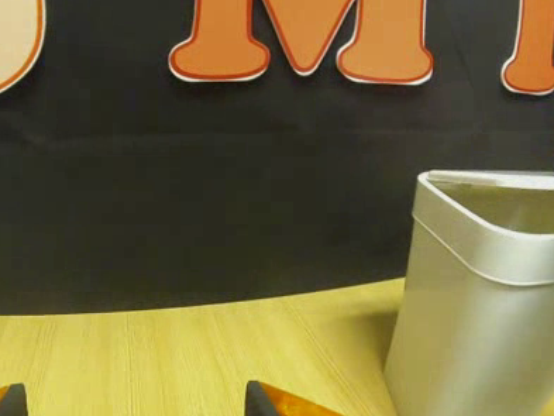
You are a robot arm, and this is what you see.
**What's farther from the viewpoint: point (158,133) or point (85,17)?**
Point (158,133).

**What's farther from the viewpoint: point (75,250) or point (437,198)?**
Point (75,250).

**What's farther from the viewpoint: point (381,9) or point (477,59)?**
Point (477,59).

